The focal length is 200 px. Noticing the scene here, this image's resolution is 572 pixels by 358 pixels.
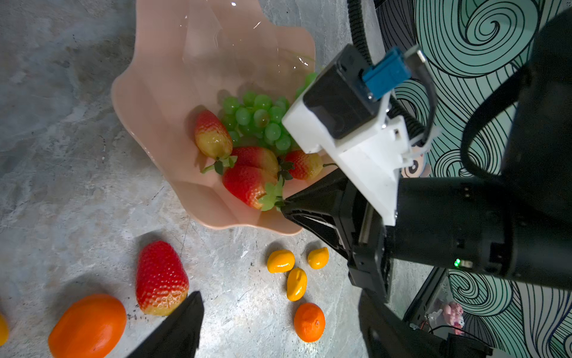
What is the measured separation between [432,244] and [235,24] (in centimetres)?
27.8

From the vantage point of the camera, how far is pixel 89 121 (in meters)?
0.178

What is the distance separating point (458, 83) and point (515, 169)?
54.2cm

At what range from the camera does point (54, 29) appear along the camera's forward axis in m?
0.172

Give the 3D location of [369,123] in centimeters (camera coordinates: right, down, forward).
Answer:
(4.2, -2.7, 9.6)

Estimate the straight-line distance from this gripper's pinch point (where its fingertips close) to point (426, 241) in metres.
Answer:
0.098

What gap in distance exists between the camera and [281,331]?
0.263 m

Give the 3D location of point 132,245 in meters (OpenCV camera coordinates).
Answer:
(-0.138, 0.054, 0.185)

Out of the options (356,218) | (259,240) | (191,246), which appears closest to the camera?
(356,218)

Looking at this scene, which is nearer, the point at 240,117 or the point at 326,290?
the point at 240,117

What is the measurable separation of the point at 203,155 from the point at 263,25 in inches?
6.68

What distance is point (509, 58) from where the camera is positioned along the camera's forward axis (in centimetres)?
41.9

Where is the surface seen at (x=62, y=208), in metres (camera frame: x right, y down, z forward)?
(-0.178, 0.019, 0.162)

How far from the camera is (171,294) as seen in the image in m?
0.174

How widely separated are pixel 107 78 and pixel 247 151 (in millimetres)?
144

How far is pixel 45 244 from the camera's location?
155 millimetres

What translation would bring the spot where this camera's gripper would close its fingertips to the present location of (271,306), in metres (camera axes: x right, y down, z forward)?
(-0.014, 0.098, 0.163)

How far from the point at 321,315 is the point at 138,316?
20.9cm

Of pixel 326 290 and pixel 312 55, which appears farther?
pixel 326 290

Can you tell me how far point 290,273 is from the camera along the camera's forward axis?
0.273 m

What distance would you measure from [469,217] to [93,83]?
1.007 ft

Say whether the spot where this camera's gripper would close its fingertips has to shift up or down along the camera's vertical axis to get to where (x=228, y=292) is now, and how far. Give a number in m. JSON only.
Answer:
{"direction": "down", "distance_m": 0.067}

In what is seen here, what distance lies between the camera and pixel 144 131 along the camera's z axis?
0.504 feet

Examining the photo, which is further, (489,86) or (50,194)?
(489,86)

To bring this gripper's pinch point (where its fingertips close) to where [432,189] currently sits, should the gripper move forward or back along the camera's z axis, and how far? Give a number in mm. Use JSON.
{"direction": "forward", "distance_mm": 38}

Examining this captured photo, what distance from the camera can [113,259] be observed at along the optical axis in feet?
0.580

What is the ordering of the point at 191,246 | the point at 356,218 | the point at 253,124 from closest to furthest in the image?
the point at 356,218 → the point at 191,246 → the point at 253,124
